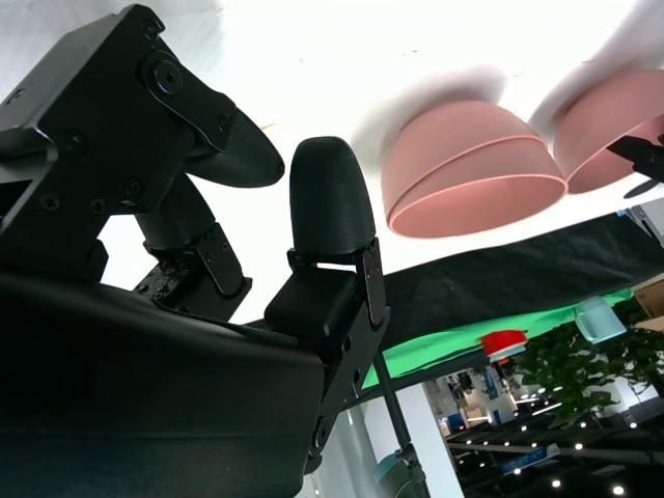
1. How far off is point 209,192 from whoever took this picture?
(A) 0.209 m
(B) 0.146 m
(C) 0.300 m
C
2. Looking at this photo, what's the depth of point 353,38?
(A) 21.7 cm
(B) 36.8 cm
A
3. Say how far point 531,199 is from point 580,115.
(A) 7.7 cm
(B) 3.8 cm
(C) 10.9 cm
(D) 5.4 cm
A
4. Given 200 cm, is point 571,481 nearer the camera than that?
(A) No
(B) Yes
A
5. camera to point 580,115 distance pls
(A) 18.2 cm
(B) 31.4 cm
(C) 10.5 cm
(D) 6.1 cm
B
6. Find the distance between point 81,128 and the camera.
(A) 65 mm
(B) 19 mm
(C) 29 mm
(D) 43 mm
A
